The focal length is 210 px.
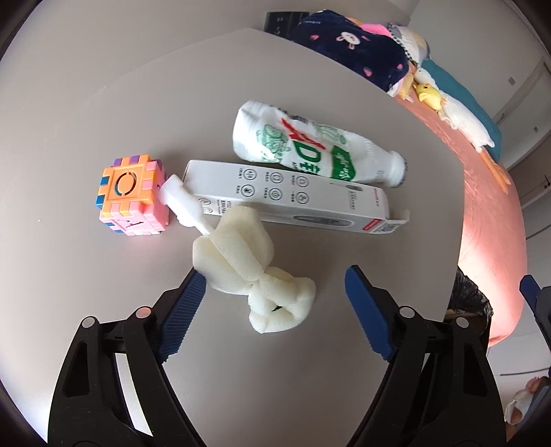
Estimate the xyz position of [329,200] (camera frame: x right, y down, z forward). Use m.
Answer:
(0.033, -0.012, 0.133)

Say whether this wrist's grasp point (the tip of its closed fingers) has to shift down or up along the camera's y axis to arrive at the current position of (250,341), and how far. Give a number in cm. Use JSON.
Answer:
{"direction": "down", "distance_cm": 4.2}

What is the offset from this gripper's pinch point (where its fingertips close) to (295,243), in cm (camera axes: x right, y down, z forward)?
(1.3, -1.8, 1.6)

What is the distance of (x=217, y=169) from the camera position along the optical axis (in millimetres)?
126

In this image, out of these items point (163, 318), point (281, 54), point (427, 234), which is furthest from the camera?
point (281, 54)

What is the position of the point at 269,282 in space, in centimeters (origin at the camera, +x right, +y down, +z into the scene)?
(-0.4, 3.3, 10.7)

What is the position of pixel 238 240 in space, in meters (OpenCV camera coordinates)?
(-0.020, 0.011, 0.106)

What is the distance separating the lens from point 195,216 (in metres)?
0.111

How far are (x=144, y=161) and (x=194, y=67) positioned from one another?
202mm

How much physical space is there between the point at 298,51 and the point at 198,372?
431 mm

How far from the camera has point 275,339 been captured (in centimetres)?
11.8

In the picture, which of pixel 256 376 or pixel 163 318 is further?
pixel 256 376

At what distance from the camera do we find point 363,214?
0.445ft

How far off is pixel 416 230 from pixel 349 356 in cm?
13.2

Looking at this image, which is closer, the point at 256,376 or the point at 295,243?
the point at 256,376

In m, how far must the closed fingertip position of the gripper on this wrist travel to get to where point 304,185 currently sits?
0.059

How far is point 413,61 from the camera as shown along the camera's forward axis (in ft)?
3.278

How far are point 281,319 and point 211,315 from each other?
4.4 cm

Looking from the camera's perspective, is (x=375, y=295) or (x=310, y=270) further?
(x=310, y=270)

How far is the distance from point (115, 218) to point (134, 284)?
1.83 inches

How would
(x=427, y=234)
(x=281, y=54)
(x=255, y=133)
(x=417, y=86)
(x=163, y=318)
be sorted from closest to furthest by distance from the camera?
1. (x=163, y=318)
2. (x=255, y=133)
3. (x=427, y=234)
4. (x=281, y=54)
5. (x=417, y=86)

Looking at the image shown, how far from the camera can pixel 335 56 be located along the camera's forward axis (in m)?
0.352

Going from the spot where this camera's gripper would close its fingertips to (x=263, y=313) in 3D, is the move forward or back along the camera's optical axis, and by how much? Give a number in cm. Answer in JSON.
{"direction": "back", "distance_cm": 2.2}

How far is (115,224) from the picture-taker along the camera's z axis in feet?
0.337

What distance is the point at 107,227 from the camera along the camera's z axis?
4.80 inches

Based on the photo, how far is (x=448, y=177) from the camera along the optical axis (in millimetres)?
225

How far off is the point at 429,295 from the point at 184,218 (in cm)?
21.0
